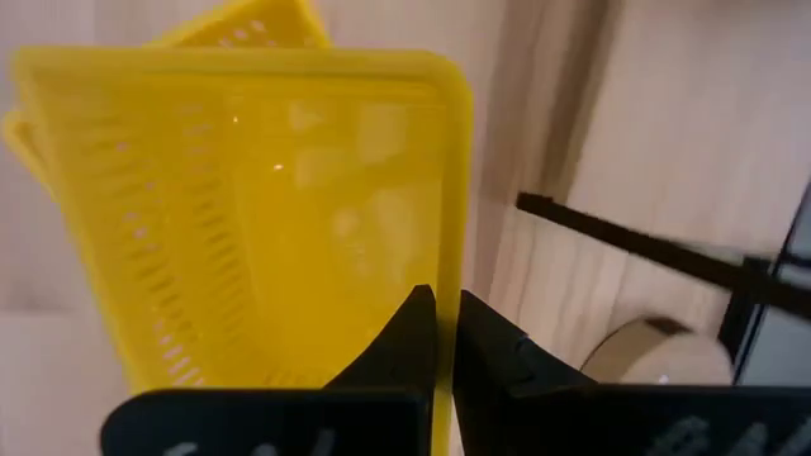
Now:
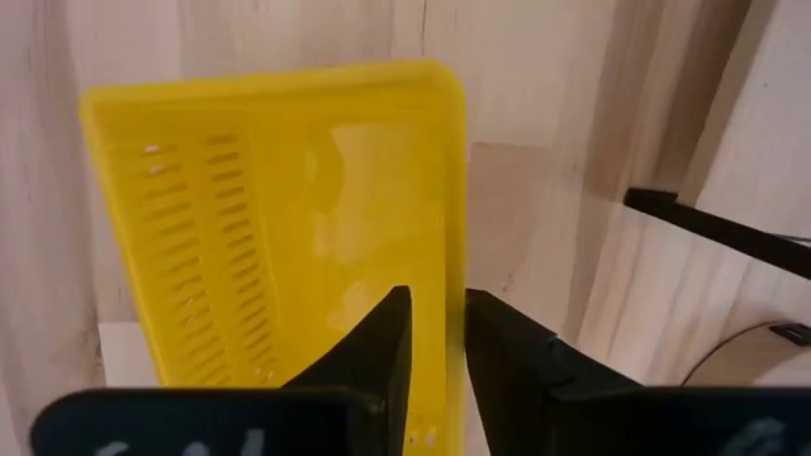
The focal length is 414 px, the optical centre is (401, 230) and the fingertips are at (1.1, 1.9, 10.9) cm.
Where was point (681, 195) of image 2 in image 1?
[555, 198]
